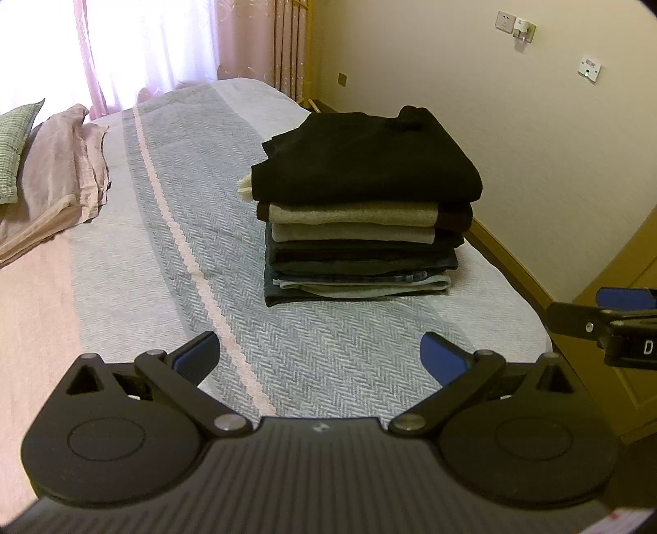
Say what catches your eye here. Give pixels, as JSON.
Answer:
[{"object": "bed", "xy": [172, 230]}, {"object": "black garment", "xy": [366, 160]}]

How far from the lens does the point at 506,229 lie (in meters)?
1.344

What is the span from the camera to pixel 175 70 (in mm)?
1244

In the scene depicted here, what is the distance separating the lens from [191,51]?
121.9cm

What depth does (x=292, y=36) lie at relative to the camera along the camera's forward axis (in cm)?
142.2

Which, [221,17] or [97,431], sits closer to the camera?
[97,431]

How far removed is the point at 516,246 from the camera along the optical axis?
1.320 metres

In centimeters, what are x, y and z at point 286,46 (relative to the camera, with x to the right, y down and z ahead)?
(-23.7, -132.7, 145.8)

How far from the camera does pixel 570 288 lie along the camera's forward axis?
1.089 m

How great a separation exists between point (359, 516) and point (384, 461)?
1.4 centimetres

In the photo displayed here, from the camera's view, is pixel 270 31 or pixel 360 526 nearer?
pixel 360 526

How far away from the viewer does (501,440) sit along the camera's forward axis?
0.052m

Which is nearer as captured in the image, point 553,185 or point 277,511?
point 277,511

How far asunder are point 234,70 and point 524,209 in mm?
1694

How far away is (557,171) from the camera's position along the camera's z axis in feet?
3.205

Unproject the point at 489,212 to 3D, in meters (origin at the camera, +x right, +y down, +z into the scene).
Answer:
(0.836, -0.301, 1.401)

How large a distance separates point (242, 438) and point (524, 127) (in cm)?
146.9

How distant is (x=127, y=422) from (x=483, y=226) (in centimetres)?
166.9
